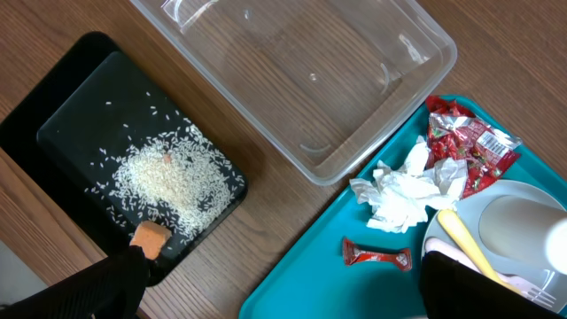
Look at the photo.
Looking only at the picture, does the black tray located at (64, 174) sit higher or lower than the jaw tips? Higher
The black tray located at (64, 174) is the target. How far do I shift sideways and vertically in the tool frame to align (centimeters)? Left 29.0 cm / down 11.0 cm
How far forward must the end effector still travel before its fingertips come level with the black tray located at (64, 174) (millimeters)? 258 mm
